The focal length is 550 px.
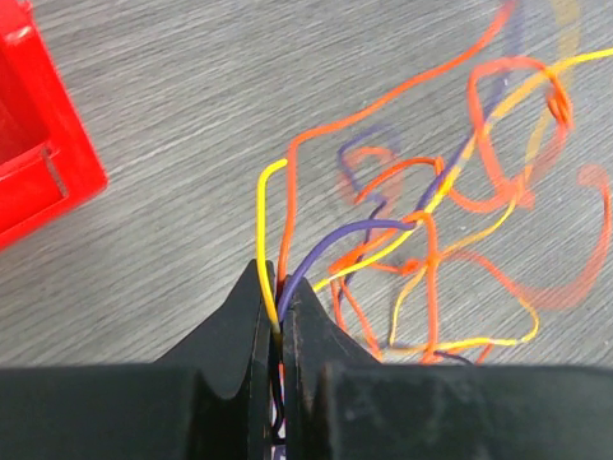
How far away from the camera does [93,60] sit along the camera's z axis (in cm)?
23.0

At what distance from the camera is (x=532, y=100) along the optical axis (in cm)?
31.8

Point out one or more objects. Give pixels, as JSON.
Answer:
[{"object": "cables", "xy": [431, 251]}]

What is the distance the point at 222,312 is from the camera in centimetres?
10.7

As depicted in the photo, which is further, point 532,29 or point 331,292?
point 532,29

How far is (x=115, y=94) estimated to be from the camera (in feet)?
0.759

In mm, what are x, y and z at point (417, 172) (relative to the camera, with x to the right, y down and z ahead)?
(56, -29, 282)

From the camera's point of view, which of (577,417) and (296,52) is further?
(296,52)

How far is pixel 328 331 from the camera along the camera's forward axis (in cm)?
9.7

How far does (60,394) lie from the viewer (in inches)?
1.30

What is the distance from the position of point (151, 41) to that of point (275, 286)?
0.161 metres

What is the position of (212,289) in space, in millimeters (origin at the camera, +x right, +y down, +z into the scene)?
(-41, 26, 236)

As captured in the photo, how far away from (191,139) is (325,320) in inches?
6.24

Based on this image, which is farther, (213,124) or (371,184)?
(371,184)

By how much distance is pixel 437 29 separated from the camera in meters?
0.300

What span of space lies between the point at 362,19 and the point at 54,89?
6.79 inches

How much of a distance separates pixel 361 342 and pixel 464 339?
5.8cm

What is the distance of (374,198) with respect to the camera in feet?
0.889
